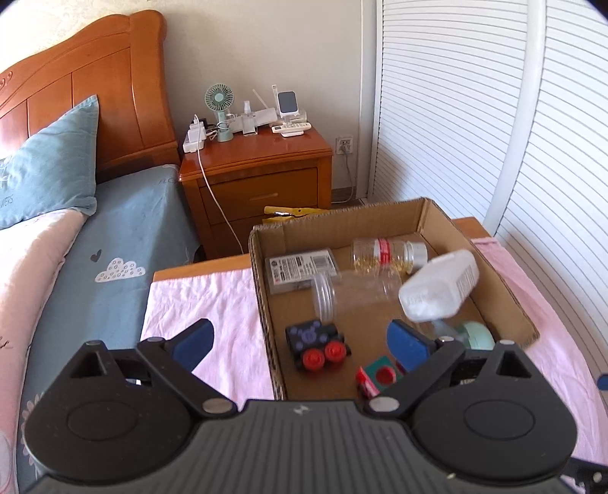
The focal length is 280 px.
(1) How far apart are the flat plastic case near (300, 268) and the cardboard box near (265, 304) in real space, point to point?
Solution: about 9.0 cm
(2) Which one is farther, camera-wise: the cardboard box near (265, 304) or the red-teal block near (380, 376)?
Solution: the cardboard box
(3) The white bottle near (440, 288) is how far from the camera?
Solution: about 23.6 cm
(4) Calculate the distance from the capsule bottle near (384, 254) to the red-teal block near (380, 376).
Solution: about 14.9 cm
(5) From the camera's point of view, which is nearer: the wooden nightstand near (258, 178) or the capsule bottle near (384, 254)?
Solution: the capsule bottle
